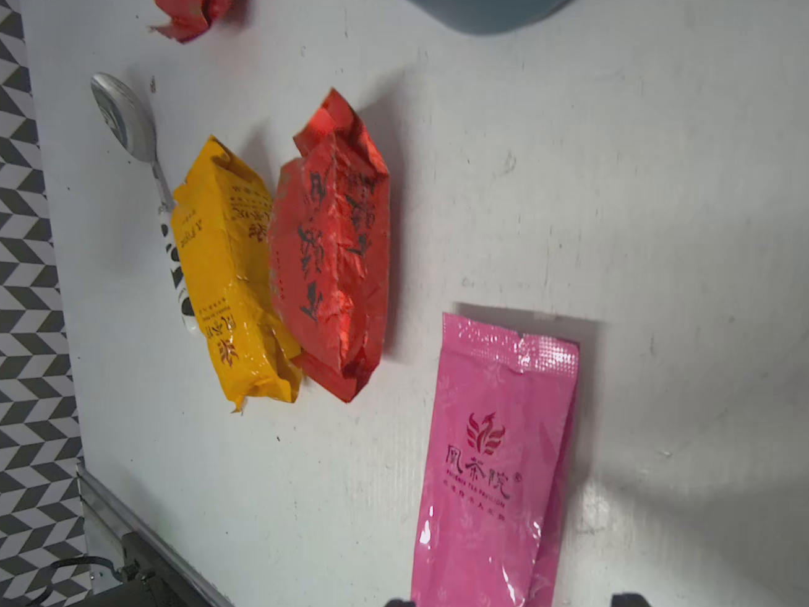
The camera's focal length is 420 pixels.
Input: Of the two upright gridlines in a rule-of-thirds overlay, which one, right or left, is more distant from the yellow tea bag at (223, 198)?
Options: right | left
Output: right
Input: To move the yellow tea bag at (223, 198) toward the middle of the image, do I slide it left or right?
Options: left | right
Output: right
